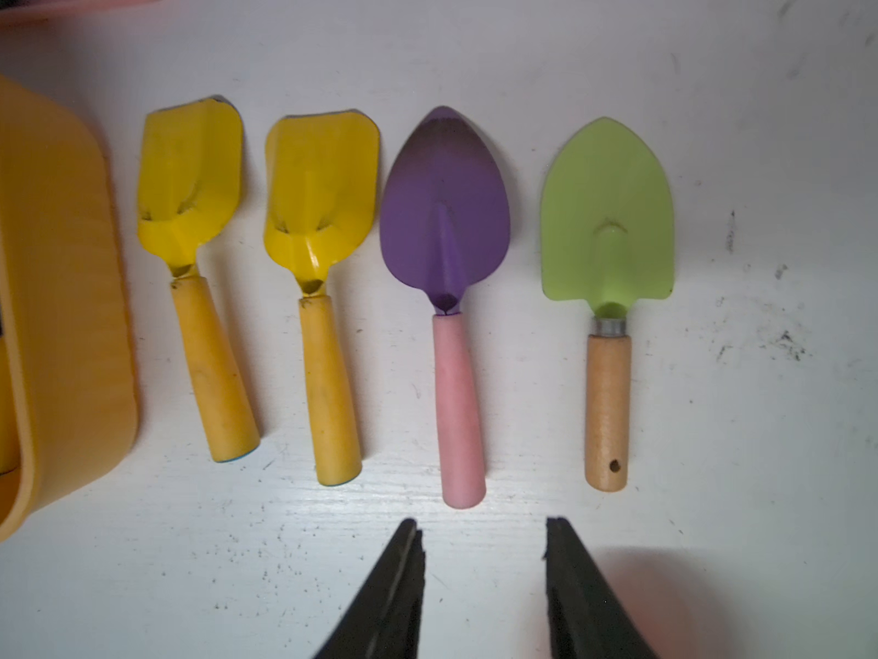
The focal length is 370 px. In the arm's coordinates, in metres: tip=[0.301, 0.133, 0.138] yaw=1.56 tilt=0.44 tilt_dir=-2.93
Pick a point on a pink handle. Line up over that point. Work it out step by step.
Pink handle: at (460, 412)
Where the gripper would land: (503, 408)
Error right in the image ≈ -0.022 m
Error up in the image ≈ 0.004 m
Image right, in the arm's axes = (cos(yaw), sin(yaw)) = (cos(1.56), sin(1.56)) = (0.011, 1.000)
Image up, in the arm's axes = (-sin(yaw), cos(yaw)) = (-1.000, 0.011)
Move = error right · image right + error up · image up = -0.022 · (0.011, 1.000) + 0.004 · (-1.000, 0.011) = (-0.004, -0.022) m
New position = tip + move = (0.301, 0.133) + (-0.004, -0.022) = (0.297, 0.111) m
Distance to move = √((-0.004)² + (-0.022)²) = 0.022 m
Lined up to begin with (within 0.02 m)? 0.022 ≥ 0.02, so no
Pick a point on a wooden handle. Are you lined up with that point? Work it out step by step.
Wooden handle: at (608, 409)
Where the gripper would land: (503, 408)
Error right in the image ≈ 0.056 m
Error up in the image ≈ 0.007 m
Image right, in the arm's axes = (cos(yaw), sin(yaw)) = (cos(1.56), sin(1.56)) = (0.011, 1.000)
Image up, in the arm's axes = (-sin(yaw), cos(yaw)) = (-1.000, 0.011)
Move = error right · image right + error up · image up = 0.056 · (0.011, 1.000) + 0.007 · (-1.000, 0.011) = (-0.006, 0.056) m
New position = tip + move = (0.301, 0.133) + (-0.006, 0.056) = (0.295, 0.189) m
Distance to move = √((-0.006)² + 0.056²) = 0.056 m
Lined up (within 0.02 m)? 0.056 ≥ 0.02, so no
